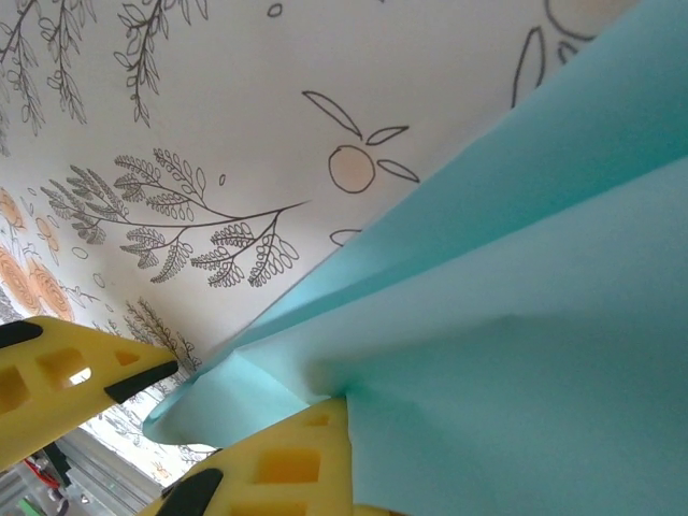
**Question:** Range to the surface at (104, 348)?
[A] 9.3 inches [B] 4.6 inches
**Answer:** [B] 4.6 inches

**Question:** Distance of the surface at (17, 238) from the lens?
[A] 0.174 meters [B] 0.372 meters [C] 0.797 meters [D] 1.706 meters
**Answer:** [A] 0.174 meters

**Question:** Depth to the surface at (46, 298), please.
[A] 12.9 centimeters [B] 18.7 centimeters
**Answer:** [B] 18.7 centimeters

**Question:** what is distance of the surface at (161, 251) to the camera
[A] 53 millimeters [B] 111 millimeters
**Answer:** [B] 111 millimeters

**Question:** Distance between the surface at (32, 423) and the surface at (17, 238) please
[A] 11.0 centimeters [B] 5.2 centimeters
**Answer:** [A] 11.0 centimeters

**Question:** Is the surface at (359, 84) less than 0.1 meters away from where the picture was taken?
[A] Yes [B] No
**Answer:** [A] Yes

